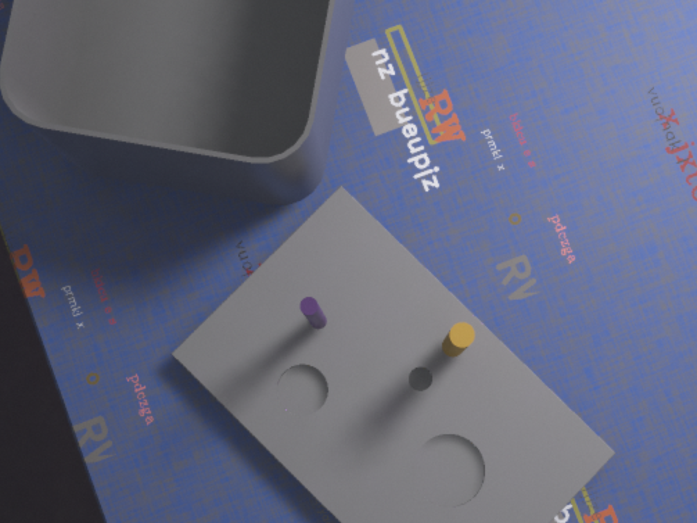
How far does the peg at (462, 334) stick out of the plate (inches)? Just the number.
2.5

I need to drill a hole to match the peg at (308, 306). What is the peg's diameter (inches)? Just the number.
0.3

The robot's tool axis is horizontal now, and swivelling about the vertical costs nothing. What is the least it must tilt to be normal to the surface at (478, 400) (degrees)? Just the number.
90

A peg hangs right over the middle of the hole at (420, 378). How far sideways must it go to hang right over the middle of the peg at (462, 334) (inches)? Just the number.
1.0

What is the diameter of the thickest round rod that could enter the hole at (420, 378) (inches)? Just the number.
0.5

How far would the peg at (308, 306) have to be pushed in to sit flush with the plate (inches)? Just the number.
2.7

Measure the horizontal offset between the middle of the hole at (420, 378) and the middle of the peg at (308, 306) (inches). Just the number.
2.5

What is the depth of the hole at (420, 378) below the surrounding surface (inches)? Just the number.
0.2

